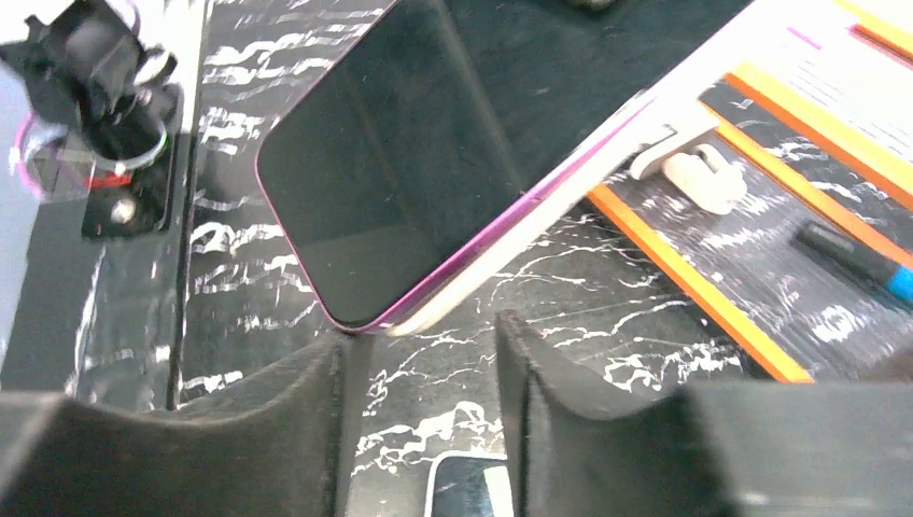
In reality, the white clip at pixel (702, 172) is 45 mm wide.
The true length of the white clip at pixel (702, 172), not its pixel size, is 66 mm.
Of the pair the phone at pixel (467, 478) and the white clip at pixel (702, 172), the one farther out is the white clip.
